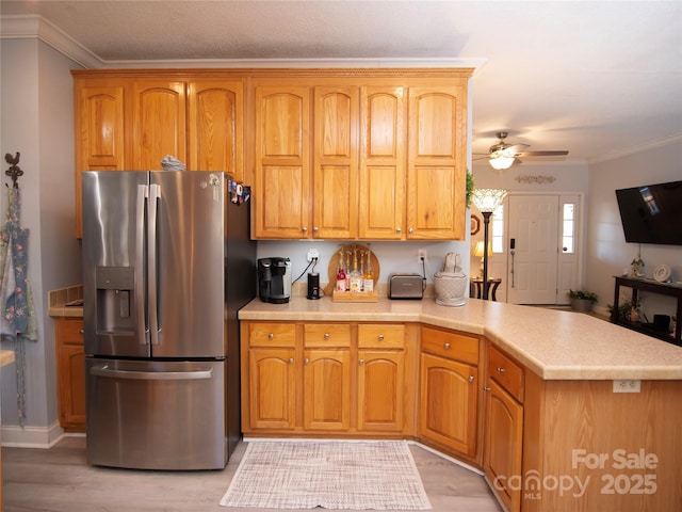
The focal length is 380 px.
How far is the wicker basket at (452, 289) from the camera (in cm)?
259.6
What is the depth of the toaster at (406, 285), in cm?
278.5
